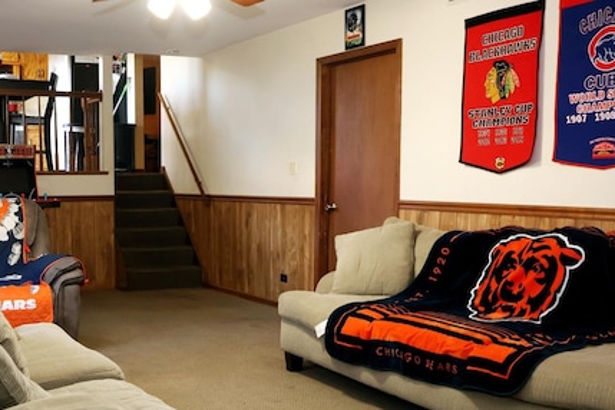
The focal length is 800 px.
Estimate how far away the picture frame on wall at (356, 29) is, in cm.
588.3
